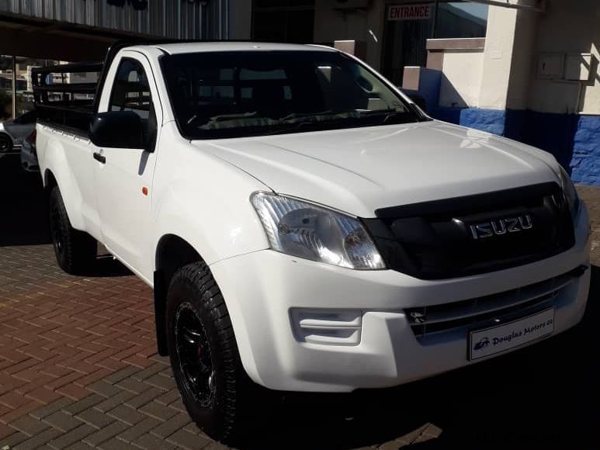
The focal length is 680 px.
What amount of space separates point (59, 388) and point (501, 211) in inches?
101

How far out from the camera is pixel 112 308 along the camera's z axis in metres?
5.03

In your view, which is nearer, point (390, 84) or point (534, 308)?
point (534, 308)

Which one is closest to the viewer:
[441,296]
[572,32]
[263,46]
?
[441,296]

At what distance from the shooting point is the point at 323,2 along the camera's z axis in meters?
15.2

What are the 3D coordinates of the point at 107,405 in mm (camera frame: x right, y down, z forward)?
(-1009, 946, 3547)

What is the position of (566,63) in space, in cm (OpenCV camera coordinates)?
(399, -243, 1015)

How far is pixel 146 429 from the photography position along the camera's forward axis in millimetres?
3293

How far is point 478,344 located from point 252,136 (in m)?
1.57

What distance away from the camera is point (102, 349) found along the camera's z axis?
4.28m

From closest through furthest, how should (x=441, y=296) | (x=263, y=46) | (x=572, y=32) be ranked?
(x=441, y=296), (x=263, y=46), (x=572, y=32)

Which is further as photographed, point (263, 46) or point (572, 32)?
point (572, 32)

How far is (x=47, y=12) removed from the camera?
37.1 feet

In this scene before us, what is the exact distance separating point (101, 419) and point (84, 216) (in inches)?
72.7

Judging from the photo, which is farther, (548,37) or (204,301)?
(548,37)

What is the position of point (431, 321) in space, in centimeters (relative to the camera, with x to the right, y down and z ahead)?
(50, 37, 257)

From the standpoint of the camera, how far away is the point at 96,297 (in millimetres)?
5281

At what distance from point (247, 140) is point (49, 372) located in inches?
73.1

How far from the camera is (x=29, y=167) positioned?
12.1 meters

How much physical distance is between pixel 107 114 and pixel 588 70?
843cm

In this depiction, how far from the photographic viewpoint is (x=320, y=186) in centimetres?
268

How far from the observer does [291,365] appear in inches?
101

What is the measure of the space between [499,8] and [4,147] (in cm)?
1430
